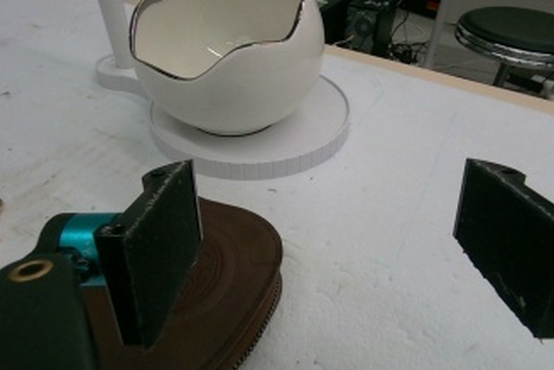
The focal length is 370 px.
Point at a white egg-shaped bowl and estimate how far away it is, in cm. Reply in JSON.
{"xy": [228, 54], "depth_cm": 20.4}
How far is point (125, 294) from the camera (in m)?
0.074
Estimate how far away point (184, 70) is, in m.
0.281
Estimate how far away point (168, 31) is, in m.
0.272
